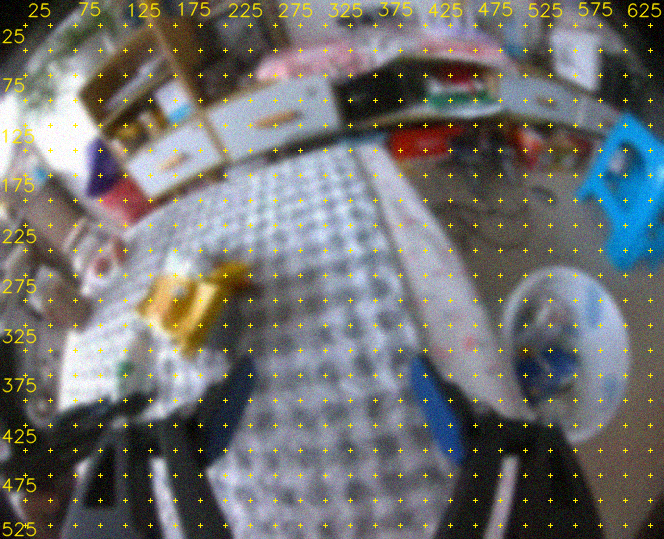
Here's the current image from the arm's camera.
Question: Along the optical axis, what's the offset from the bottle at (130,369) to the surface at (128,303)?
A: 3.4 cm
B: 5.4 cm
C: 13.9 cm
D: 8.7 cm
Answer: C: 13.9 cm

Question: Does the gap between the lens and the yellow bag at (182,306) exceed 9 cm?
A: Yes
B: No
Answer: A: Yes

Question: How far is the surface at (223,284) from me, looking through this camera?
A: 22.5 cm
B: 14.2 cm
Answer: A: 22.5 cm

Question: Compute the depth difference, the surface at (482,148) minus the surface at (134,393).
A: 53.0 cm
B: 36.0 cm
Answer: A: 53.0 cm

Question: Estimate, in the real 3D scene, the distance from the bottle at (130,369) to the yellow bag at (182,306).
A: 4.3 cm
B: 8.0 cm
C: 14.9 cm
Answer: B: 8.0 cm

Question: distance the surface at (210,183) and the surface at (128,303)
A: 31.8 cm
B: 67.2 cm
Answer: B: 67.2 cm

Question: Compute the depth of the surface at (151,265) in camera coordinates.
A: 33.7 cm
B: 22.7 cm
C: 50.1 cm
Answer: A: 33.7 cm

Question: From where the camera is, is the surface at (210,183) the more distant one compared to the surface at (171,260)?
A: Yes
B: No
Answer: A: Yes

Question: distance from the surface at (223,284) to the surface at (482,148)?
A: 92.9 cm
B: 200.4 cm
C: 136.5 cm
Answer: A: 92.9 cm

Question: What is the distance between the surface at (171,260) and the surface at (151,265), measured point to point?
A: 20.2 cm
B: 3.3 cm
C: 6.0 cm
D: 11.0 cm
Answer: D: 11.0 cm

